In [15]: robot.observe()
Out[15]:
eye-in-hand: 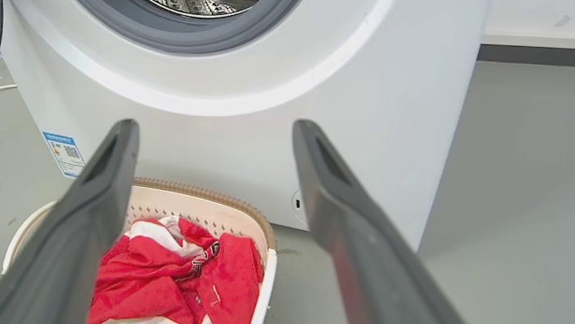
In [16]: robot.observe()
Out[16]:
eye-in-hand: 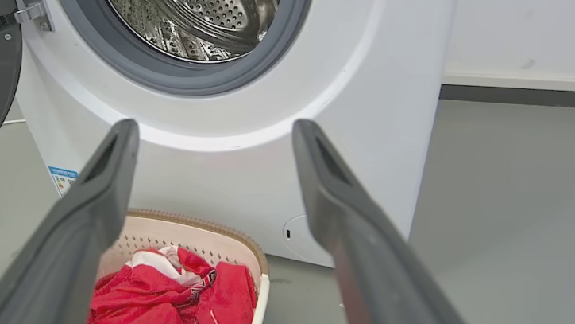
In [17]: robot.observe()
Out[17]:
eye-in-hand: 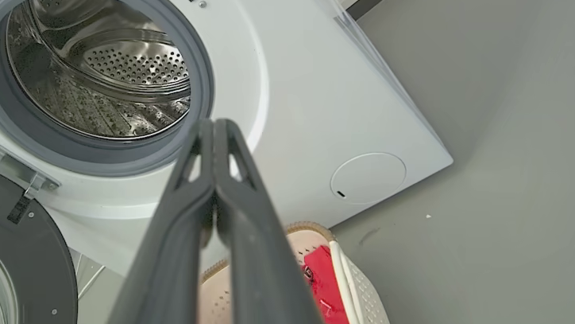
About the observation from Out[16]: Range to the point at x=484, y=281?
Approximately 67.6 centimetres
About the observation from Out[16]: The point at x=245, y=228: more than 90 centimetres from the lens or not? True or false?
False
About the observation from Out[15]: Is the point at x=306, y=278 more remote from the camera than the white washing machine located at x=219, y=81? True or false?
True
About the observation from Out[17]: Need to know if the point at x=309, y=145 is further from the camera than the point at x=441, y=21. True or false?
False
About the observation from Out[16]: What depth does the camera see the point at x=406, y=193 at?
Approximately 52.6 centimetres
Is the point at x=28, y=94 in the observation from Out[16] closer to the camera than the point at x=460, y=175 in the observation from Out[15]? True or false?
True
